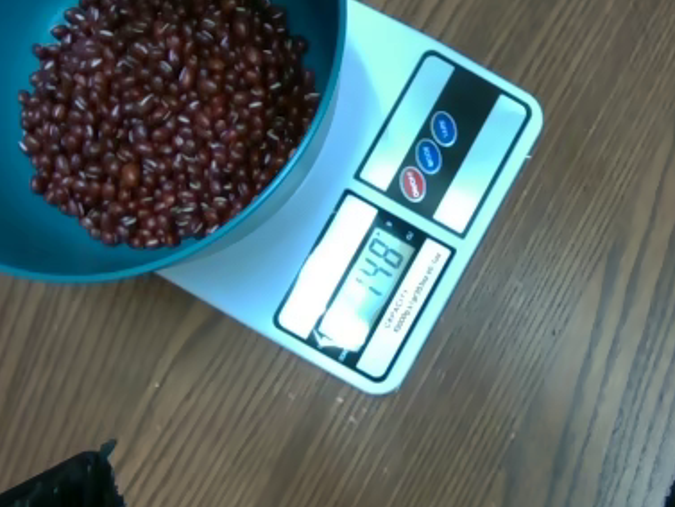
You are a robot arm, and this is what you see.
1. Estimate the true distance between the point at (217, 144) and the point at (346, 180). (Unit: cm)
Around 5.7 centimetres
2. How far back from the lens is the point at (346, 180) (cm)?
Around 25.9 centimetres
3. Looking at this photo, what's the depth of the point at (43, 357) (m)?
Around 0.290 metres
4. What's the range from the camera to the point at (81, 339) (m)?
Around 0.288 metres
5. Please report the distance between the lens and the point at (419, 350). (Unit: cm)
Around 24.9 centimetres
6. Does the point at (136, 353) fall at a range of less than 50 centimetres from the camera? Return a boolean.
True
